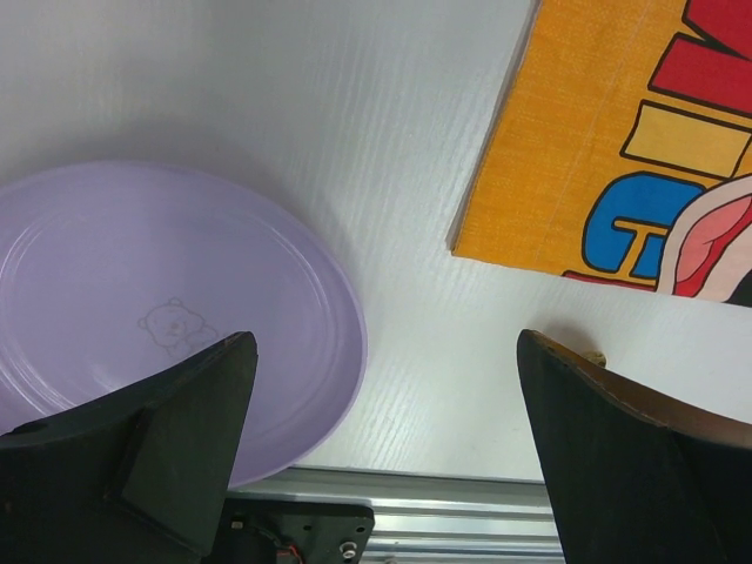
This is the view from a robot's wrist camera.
The axial distance from the jaws to the round lilac plastic plate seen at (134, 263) is 3 in.
Relative to the jaws, the side-to-side position of the round lilac plastic plate is 5 in to the left.
